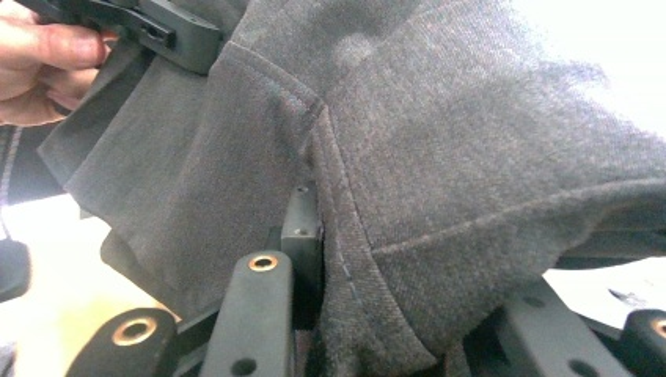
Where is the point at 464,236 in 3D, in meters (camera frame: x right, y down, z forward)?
(0.022, 0.008, 0.056)

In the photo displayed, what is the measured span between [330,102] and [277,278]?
53 millimetres

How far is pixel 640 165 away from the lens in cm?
5.2

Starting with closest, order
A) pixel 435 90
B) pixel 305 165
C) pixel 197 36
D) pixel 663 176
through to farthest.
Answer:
pixel 663 176 → pixel 435 90 → pixel 305 165 → pixel 197 36

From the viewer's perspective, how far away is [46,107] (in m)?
0.209

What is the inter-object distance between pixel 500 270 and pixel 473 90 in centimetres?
3.5

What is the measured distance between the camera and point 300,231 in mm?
78

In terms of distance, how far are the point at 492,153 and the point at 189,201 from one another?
0.417ft

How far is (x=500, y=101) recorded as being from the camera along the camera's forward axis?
6.5cm

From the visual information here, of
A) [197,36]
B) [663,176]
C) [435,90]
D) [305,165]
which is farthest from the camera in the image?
[197,36]

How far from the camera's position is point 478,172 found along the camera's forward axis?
0.060 m

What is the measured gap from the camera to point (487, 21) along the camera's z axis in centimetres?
7.7

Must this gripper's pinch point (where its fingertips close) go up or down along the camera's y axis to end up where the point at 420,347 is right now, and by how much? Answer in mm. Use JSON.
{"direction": "down", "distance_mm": 22}

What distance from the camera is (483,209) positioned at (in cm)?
5.6

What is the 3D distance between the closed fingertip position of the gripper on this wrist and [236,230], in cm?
4.9

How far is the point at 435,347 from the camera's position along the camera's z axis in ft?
0.197

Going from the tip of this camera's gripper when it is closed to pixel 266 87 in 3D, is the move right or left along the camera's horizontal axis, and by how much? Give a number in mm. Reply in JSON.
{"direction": "left", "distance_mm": 34}

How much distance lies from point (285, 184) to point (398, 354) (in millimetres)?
64

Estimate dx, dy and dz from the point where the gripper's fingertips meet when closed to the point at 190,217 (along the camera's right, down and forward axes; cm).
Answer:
(-7.0, 0.6, 3.5)

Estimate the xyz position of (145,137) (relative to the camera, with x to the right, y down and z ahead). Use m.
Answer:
(-0.093, -0.025, 0.169)

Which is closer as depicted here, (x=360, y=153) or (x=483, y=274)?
(x=483, y=274)

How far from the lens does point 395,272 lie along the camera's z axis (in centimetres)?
6.2

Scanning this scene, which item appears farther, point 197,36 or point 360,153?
point 197,36

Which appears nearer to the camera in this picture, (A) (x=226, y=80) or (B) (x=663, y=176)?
(B) (x=663, y=176)

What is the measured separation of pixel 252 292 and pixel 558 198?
0.053 metres

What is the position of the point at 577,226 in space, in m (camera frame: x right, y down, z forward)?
(0.041, 0.006, 0.056)
